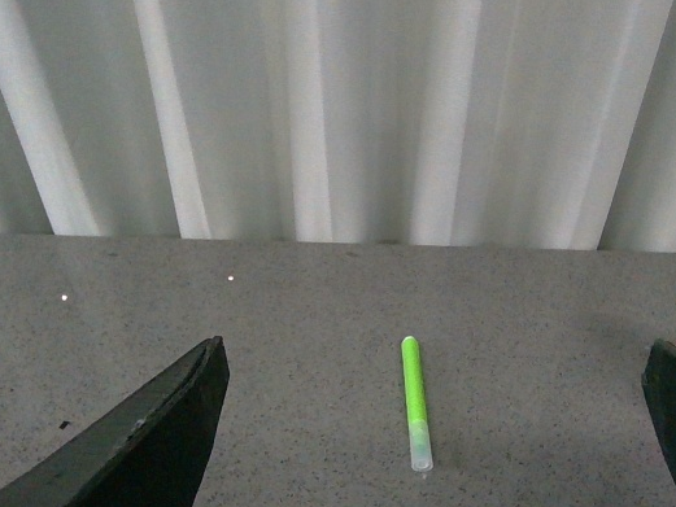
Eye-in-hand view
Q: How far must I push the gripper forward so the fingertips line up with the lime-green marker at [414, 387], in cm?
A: around 24.5 cm
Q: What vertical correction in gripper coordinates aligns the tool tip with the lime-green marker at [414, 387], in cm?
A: down 25.0 cm
